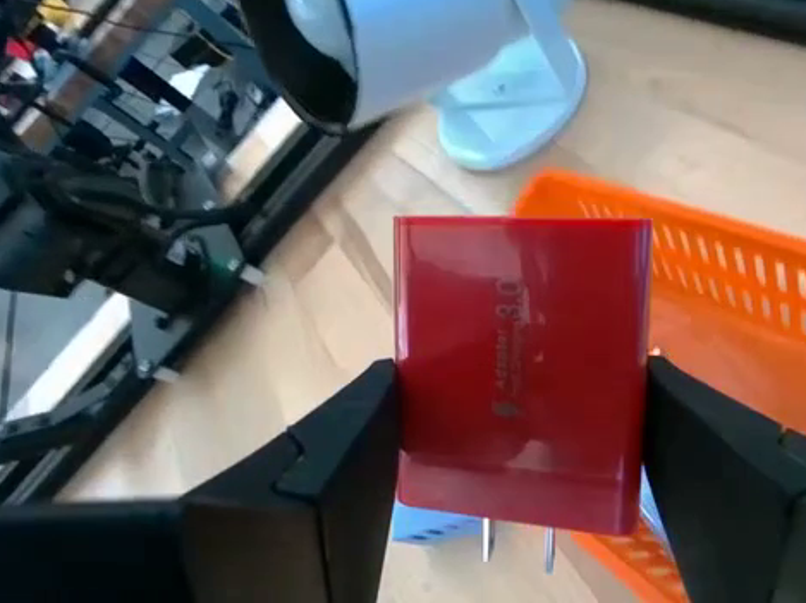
Query: Check whether the width of the red block seen at <523, 354> is under 7 centimeters.
Result: yes
Query: Which is at a greater distance from the camera, the orange bin seen at <784, 294> or the red block seen at <523, 354>?
Result: orange bin
